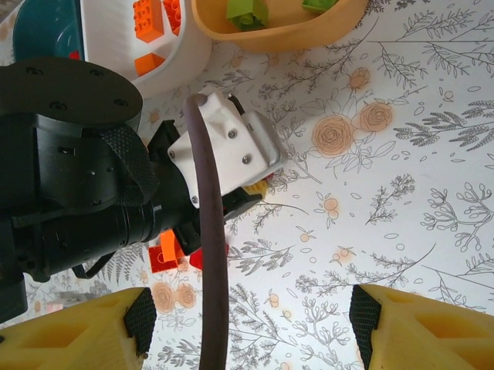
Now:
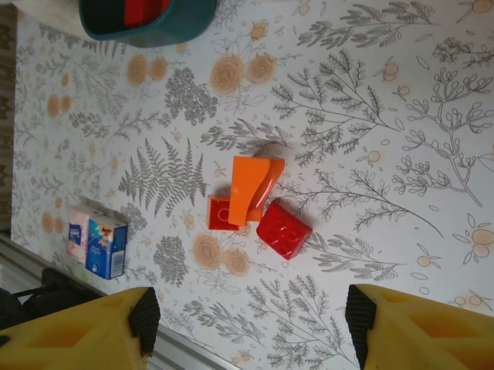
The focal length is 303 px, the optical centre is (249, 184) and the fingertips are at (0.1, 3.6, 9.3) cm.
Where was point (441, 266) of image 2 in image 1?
[315, 236]
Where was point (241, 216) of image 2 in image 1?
[171, 252]
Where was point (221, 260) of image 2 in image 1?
[174, 300]
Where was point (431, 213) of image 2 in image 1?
[295, 200]
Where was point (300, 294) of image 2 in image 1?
[237, 302]
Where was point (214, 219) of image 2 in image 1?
[155, 263]
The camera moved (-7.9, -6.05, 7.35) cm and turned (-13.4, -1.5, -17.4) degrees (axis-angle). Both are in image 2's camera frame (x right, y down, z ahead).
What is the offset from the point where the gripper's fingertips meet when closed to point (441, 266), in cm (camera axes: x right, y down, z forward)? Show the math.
Match in image 1: (315, 236)
Lens distortion: small
Corrected for the turn = (315, 236) rotated by (13.4, 1.5, 17.4) degrees = (314, 184)
Disparity in x = 314 - 441 = -127 px
Pixels from centre = 314 - 249 = 65 px
Depth = (focal length * move right - pixels from centre * move ahead) / disparity = (303 * (-7.9) - 65 * 7.35) / (-127) = (-2393.7 - 477.75) / (-127) = -2871.45 / (-127) = 22.6 cm
Right of the camera: about 14.5 cm
Down from the camera: about 6.2 cm
From the fingertips = (right, down, depth) - fingertips = (14.5, 6.2, 22.6) - (0.1, 3.6, 9.3) = (14.4, 2.6, 13.3) cm
Between the fingers? no
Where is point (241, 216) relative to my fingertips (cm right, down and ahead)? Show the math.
Match in image 1: (171, 252)
Lens distortion: small
Corrected for the turn = (171, 252) rotated by (13.4, 1.5, 17.4) degrees = (175, 156)
Disparity in x = 175 - 241 = -66 px
Pixels from centre = 175 - 249 = -74 px
Depth = (focal length * move right - pixels from centre * move ahead) / disparity = (303 * (-7.9) - (-74) * 7.35) / (-66) = (-2393.7 - (-543.9)) / (-66) = -1849.8 / (-66) = 28.0 cm
Right of the camera = (x - centre x) * depth / focal length = (241 - 249) * 28.0 / 303 = -0.7 cm
Down from the camera = (y - centre y) * depth / focal length = (216 - 184) * 28.0 / 303 = 3.0 cm
From the fingertips = (right, down, depth) - fingertips = (-0.7, 3.0, 28.0) - (0.1, 3.6, 9.3) = (-0.8, -0.6, 18.7) cm
Between the fingers? no
